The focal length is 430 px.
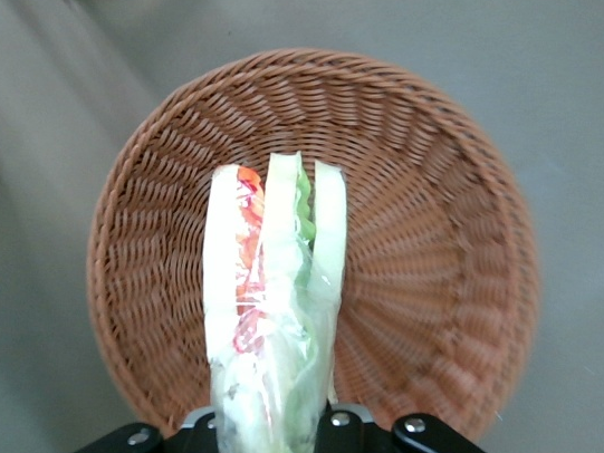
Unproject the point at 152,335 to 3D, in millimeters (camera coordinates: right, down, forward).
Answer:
(-111, 81, 324)

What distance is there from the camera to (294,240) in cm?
13.6

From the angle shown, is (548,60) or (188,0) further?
(188,0)

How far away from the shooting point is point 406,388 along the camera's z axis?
308mm

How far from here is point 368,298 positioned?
0.31 meters

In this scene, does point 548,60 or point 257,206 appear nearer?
point 257,206

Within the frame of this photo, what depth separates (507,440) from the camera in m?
0.32

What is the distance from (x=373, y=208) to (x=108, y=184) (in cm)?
18.3

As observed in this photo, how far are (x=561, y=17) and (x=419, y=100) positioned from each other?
0.462 feet

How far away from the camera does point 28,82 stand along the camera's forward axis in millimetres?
361

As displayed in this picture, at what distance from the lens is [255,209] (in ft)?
0.48

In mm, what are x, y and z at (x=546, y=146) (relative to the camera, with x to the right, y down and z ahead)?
(176, -57, 306)

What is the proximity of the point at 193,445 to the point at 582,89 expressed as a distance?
0.33 metres

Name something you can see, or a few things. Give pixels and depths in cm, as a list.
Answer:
- sandwich (274,288): 12.4 cm
- basket (429,232): 30.7 cm

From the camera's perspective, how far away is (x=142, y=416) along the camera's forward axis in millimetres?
298

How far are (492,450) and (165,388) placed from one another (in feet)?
0.81

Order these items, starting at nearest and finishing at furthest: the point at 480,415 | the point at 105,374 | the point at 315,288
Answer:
the point at 315,288
the point at 480,415
the point at 105,374

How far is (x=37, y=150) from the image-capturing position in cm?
36.3
